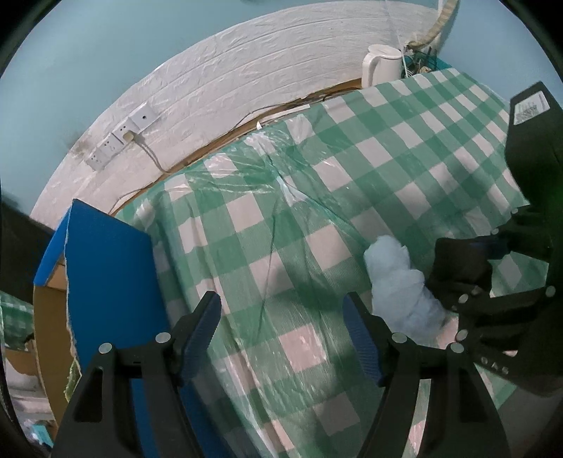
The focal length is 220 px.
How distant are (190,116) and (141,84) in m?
0.22

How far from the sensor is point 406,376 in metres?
0.05

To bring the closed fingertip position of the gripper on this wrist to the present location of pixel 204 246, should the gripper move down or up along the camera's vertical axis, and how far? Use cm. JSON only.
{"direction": "up", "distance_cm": 2.6}

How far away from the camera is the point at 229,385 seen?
0.14m

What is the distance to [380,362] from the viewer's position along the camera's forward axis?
0.06 meters

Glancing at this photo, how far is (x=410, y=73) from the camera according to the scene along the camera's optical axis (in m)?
0.56

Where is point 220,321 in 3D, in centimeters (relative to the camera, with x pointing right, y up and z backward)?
(-5.1, -7.1, -17.0)

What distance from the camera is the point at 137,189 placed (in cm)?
76.8

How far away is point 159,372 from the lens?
0.05m

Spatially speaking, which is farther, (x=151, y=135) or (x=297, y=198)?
(x=151, y=135)

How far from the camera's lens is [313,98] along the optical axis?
2.413 feet

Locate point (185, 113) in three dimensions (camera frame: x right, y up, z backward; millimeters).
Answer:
(-325, 422, -600)

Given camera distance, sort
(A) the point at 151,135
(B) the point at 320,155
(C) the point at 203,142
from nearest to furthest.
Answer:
1. (B) the point at 320,155
2. (A) the point at 151,135
3. (C) the point at 203,142

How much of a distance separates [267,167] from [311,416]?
24.2 cm

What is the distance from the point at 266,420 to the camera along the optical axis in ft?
0.43

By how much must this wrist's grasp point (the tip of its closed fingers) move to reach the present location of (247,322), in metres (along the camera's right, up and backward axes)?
(-0.027, -0.037, -0.040)

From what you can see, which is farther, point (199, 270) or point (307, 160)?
point (307, 160)

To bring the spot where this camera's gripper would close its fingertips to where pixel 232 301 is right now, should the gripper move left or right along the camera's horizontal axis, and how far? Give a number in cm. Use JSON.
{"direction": "left", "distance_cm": 4.1}

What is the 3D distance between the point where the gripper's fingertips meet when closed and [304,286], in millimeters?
53

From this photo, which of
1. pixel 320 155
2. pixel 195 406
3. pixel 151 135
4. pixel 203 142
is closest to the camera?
pixel 195 406

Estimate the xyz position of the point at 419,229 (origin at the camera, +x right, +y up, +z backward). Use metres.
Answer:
(0.134, 0.008, -0.178)

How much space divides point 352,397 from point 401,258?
120mm

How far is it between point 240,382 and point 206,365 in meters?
0.04

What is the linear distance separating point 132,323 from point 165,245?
9.5 cm

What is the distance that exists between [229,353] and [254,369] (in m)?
0.03

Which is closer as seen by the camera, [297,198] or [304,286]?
[304,286]

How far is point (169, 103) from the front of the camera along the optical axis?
535 millimetres
